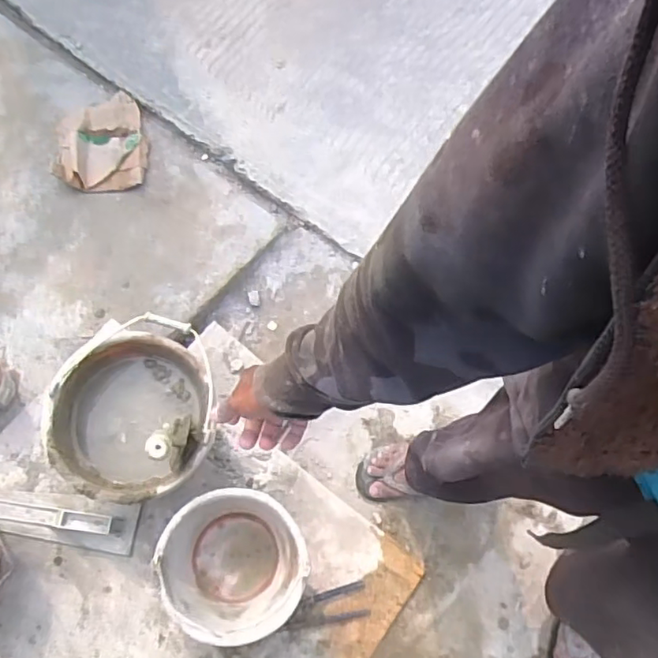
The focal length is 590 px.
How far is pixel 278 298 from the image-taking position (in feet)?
4.272

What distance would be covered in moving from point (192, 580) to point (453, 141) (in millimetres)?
1013

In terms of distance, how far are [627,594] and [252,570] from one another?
675 millimetres

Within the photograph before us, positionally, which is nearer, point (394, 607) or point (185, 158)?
point (394, 607)

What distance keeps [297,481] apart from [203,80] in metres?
1.000

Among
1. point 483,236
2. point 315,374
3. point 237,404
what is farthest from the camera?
point 237,404

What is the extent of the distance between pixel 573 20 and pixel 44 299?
123.8 centimetres

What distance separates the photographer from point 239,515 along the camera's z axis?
43.25 inches

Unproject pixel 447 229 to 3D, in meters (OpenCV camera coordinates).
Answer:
(0.061, -0.051, 0.302)

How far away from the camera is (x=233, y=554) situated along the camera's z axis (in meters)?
1.102

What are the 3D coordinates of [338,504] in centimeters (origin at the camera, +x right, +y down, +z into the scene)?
(1.9, 34.0, 114.5)

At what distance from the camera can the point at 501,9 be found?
1.491 metres

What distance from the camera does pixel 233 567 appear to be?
1096 mm

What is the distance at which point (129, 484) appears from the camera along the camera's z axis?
0.974 metres

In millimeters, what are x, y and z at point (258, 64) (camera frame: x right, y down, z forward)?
(-175, -656, 1462)

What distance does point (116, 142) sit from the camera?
132.2 cm

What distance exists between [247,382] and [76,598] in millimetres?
711

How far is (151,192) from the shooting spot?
132.4 centimetres

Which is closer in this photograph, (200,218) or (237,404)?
(237,404)

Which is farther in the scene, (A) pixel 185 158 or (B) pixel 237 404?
(A) pixel 185 158

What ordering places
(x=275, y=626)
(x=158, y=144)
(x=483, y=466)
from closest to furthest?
(x=483, y=466), (x=275, y=626), (x=158, y=144)

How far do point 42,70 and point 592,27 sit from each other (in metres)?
1.562

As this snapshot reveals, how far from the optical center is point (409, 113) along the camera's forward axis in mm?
1433
